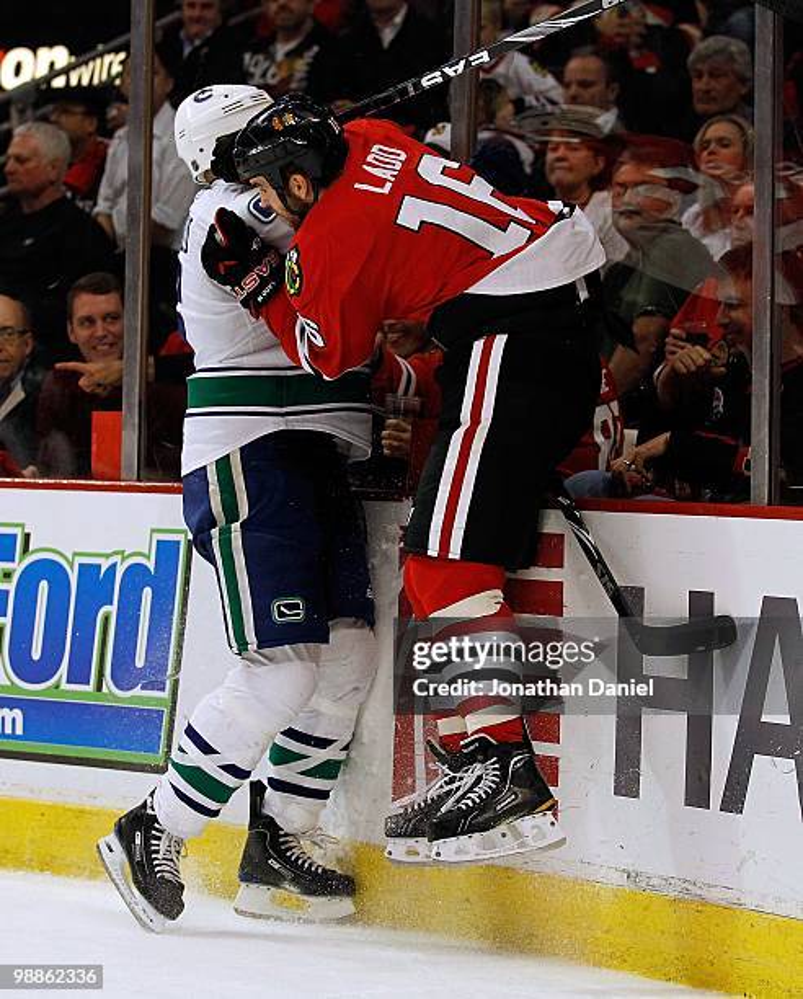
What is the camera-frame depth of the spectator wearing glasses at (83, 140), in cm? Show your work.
Opposite edges: (74, 91), (89, 208)
Actual size across the view: about 30.7 cm
Size in pixels = sqrt((89 - 74)^2 + (208 - 91)^2) = 118 px
Focal length: about 3490 px
Distance = focal length * actual size / size in pixels = 3490 * 30.7 / 118 = 908.0 cm
